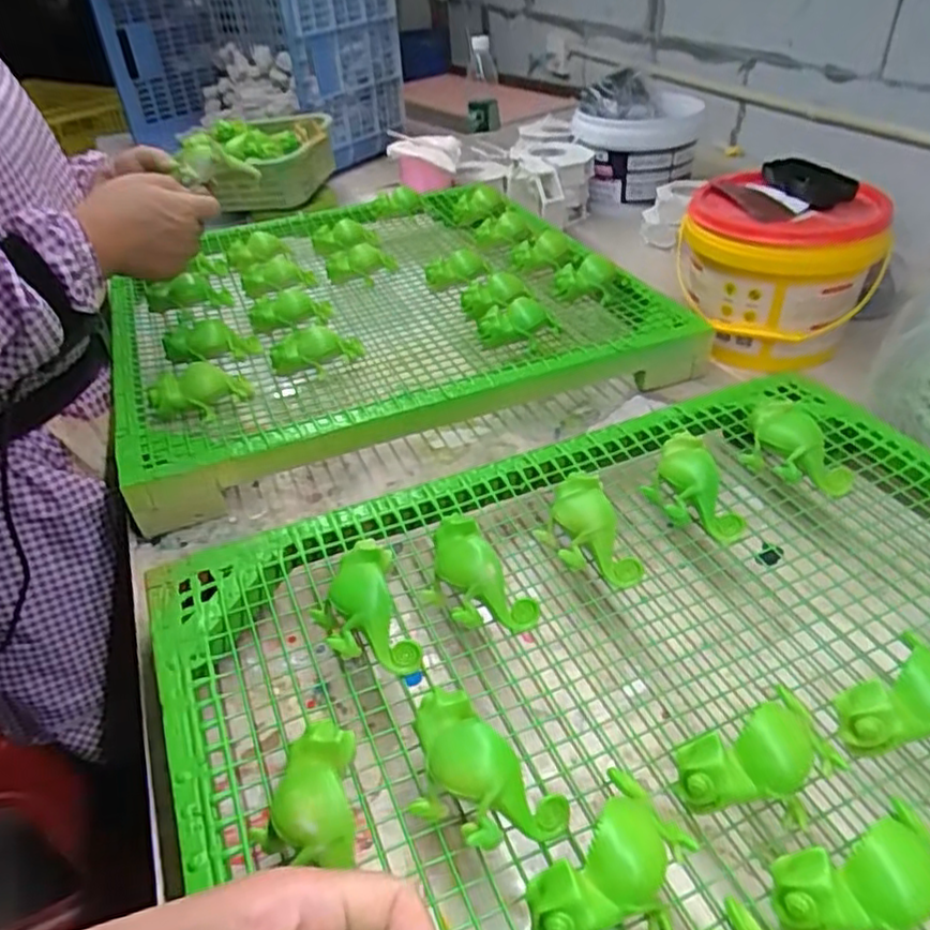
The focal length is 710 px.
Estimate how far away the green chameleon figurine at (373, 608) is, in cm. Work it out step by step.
Endpoints: (358, 541), (401, 677)
Physical size ≈ 9.3 cm
Size in the image = sqrt((401 - 358)^2 + (677 - 541)^2) = 143 px
Distance = focal length * physical size / size in the image = 710 * 9.3 / 143 = 46.2 cm
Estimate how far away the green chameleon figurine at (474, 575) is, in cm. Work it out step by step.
Endpoints: (443, 519), (528, 631)
Physical size ≈ 9.6 cm
Size in the image = sqrt((528 - 443)^2 + (631 - 519)^2) = 141 px
Distance = focal length * physical size / size in the image = 710 * 9.6 / 141 = 48.3 cm
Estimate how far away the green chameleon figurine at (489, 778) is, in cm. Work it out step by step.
Endpoints: (422, 697), (559, 839)
Physical size ≈ 10.6 cm
Size in the image = sqrt((559 - 422)^2 + (839 - 697)^2) = 197 px
Distance = focal length * physical size / size in the image = 710 * 10.6 / 197 = 38.2 cm
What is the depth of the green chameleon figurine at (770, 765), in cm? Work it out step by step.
Endpoints: (690, 811), (819, 734)
Physical size ≈ 8.0 cm
Size in the image = sqrt((819 - 690)^2 + (811 - 734)^2) = 150 px
Distance = focal length * physical size / size in the image = 710 * 8.0 / 150 = 37.9 cm
